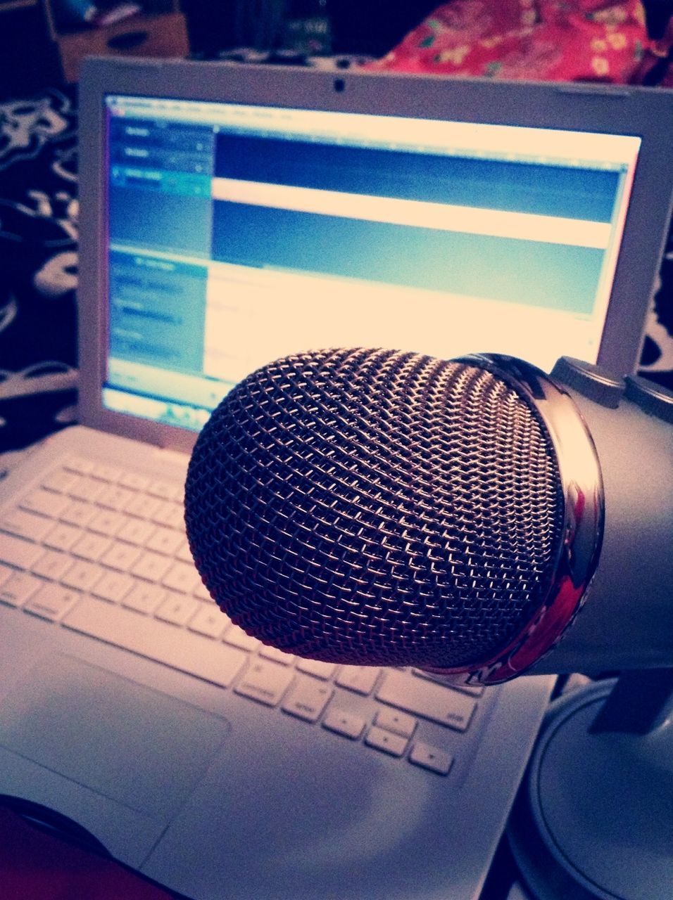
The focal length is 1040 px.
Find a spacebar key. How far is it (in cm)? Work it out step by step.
Location: (158, 640)
Edge pixels: (71, 611), (238, 669)
Span in the image = √((238 - 71)² + (669 - 611)²) = 177 px
Actual span ≈ 8.1 cm
Depth = focal length · actual span / span in the image = 1040 · 8.1 / 177 = 47.6 cm
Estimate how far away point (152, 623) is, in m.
0.484
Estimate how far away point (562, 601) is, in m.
0.335
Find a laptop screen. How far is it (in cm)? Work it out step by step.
Location: (344, 243)
Edge pixels: (110, 257), (621, 221)
Span in the image = √((621 - 110)² + (257 - 221)²) = 512 px
Actual span ≈ 25.6 cm
Depth = focal length · actual span / span in the image = 1040 · 25.6 / 512 = 52.0 cm
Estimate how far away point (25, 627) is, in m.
0.485
